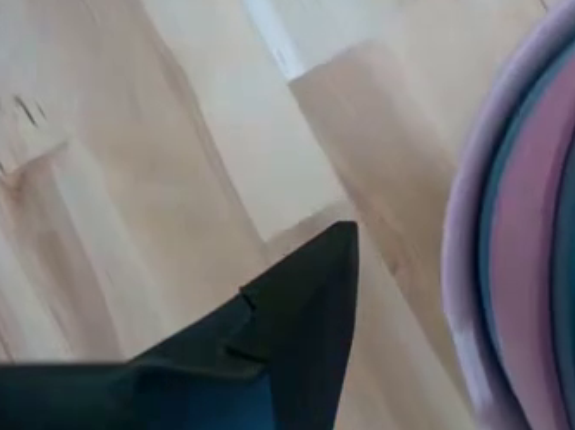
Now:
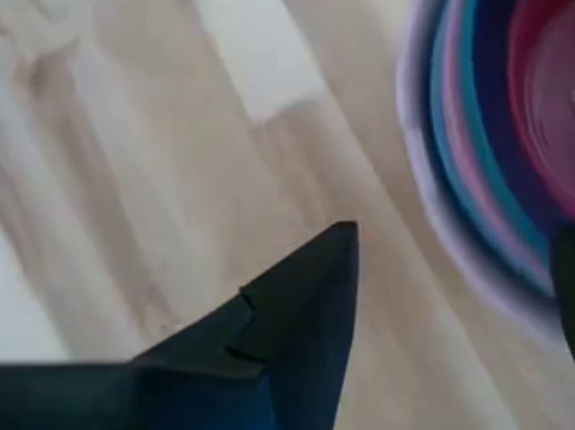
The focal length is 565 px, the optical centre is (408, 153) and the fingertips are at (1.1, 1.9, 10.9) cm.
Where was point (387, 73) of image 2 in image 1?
[418, 185]
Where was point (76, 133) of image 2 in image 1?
[63, 249]
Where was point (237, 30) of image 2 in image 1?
[242, 131]
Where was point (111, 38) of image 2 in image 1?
[100, 140]
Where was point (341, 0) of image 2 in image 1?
[361, 97]
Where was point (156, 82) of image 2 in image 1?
[152, 188]
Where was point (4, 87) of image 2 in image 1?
out of view
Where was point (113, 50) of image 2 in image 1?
[103, 153]
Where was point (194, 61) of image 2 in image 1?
[193, 165]
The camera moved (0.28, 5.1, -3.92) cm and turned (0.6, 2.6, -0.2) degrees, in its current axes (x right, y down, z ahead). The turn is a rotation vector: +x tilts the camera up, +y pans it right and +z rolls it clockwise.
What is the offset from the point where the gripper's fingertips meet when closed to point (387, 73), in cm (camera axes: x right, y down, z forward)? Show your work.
Match in image 1: (418, 185)
Lens distortion: small
Corrected for the turn = (418, 185) rotated by (-0.6, -2.6, 0.2) degrees = (392, 191)
Disparity in y = 191 - 73 = 118 px
Pixels from centre = 191 - 153 = 38 px
Depth = (focal length · move down - pixels from centre · move ahead) / disparity = (565 · 5.1 - 38 · (-3.92)) / 118 = (2881.5 - (-148.96)) / 118 = 3030.46 / 118 = 25.7 cm
Right of the camera = (x - centre x) · depth / focal length = (387 - 408) · 25.7 / 565 = -1.0 cm
Down from the camera = (y - centre y) · depth / focal length = (73 - 153) · 25.7 / 565 = -3.6 cm
Offset = (right, down, depth) - fingertips = (-1.0, -3.6, 25.7) - (1.1, 1.9, 10.9) = (-2.1, -5.5, 14.8) cm
Is that point where the fingertips would close? no
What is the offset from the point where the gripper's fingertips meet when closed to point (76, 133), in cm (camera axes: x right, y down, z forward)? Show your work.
Match in image 1: (63, 249)
Lens distortion: small
Corrected for the turn = (63, 249) rotated by (-0.6, -2.6, 0.2) degrees = (26, 257)
Disparity in y = 257 - 133 = 124 px
Pixels from centre = 257 - 153 = 104 px
Depth = (focal length · move down - pixels from centre · move ahead) / disparity = (565 · 5.1 - 104 · (-3.92)) / 124 = (2881.5 - (-407.68)) / 124 = 3289.18 / 124 = 26.5 cm
Right of the camera = (x - centre x) · depth / focal length = (76 - 408) · 26.5 / 565 = -15.6 cm
Down from the camera = (y - centre y) · depth / focal length = (133 - 153) · 26.5 / 565 = -0.9 cm
Offset = (right, down, depth) - fingertips = (-15.6, -0.9, 26.5) - (1.1, 1.9, 10.9) = (-16.7, -2.8, 15.6) cm
Is that point where the fingertips would close? no
